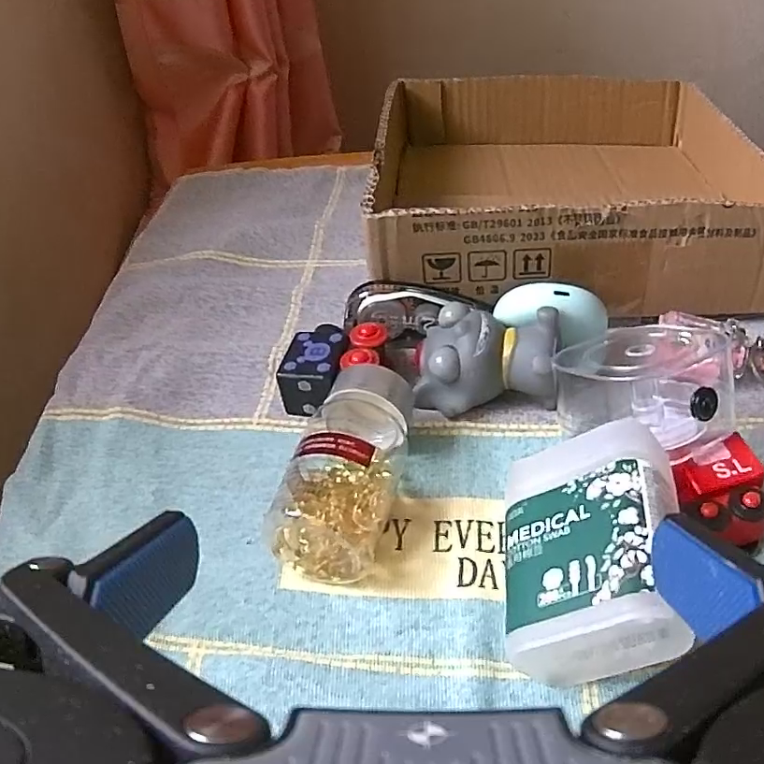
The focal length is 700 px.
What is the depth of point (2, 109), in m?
0.55
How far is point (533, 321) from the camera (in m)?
0.34
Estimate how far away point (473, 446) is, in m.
0.33
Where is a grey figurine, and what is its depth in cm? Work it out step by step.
Location: (472, 356)
Endpoints: (419, 358), (552, 364)
Size in pixels = √((552 - 419)² + (364 - 358)²) = 133 px
Real size ≈ 6.2 cm
Depth = focal length × real size / size in pixels = 700 × 6.2 / 133 = 32.6 cm
